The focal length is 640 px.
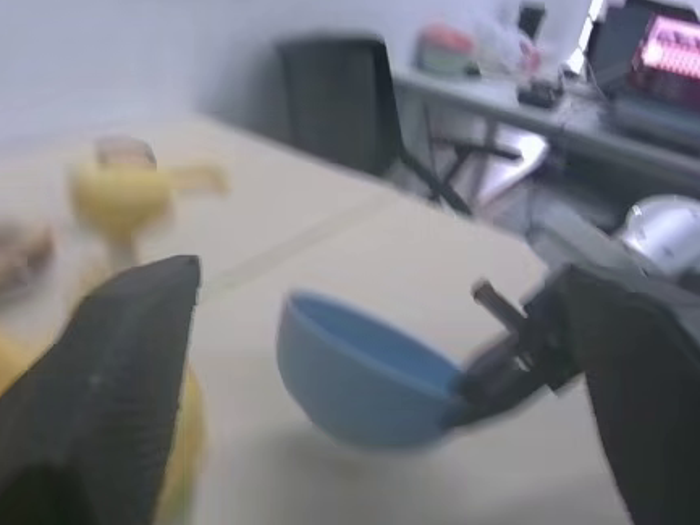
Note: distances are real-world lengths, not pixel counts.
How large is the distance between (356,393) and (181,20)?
2.396 ft

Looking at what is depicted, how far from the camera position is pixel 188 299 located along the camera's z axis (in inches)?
3.82

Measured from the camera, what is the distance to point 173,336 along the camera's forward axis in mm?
88

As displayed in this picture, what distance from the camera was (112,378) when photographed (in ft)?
0.221

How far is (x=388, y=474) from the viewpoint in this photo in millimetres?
394

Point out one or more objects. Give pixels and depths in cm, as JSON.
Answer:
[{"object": "bowl", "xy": [354, 373], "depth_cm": 32.6}]

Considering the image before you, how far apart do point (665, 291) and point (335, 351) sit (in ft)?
0.841

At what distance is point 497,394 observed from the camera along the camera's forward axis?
0.340 metres

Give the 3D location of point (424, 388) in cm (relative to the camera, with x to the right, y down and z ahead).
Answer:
(3.8, 6.4, 32.8)

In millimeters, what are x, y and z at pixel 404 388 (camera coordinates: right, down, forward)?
(28, 64, 326)

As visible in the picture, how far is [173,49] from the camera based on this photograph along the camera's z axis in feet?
2.915

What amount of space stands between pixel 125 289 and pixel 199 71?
926 millimetres

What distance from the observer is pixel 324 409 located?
1.116 ft

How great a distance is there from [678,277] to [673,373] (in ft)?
1.120

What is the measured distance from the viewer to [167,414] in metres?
0.084
